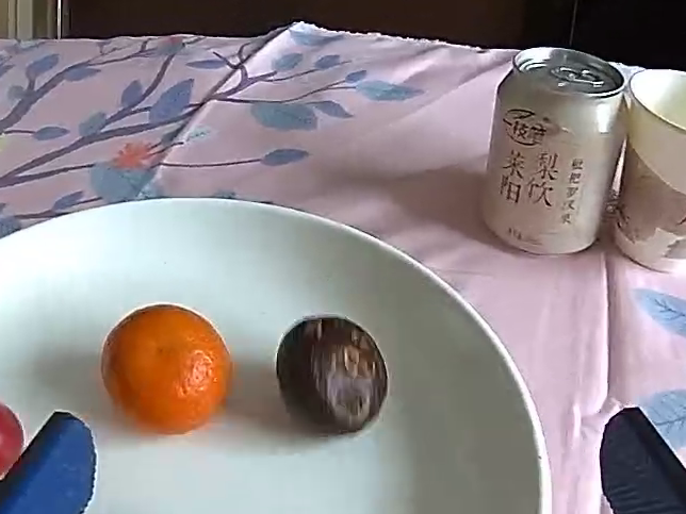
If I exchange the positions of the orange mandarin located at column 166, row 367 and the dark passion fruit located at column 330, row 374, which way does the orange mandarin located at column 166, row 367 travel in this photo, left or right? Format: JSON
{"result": "right"}
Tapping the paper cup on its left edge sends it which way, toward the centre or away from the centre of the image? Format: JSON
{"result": "away from the centre"}
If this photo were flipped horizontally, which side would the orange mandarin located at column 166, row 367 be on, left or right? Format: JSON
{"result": "right"}
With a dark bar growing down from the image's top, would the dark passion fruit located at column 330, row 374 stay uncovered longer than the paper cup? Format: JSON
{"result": "yes"}
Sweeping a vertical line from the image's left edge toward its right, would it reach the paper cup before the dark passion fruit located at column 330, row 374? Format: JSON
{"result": "no"}
